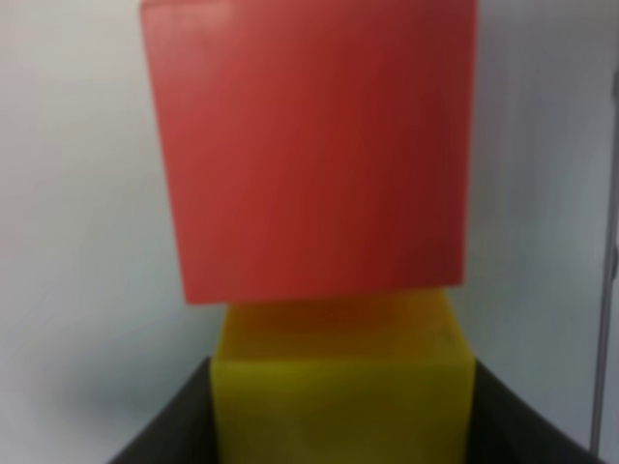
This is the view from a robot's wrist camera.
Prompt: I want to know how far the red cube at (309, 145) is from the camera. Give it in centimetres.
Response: ~8.0 cm

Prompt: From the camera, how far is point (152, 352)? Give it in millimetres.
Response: ~129 mm

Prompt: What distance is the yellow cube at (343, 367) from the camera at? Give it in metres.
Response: ~0.092 m

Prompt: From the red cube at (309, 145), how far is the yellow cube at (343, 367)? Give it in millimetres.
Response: ~35 mm

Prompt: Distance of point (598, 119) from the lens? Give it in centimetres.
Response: ~11.6 cm

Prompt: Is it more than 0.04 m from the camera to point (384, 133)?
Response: Yes

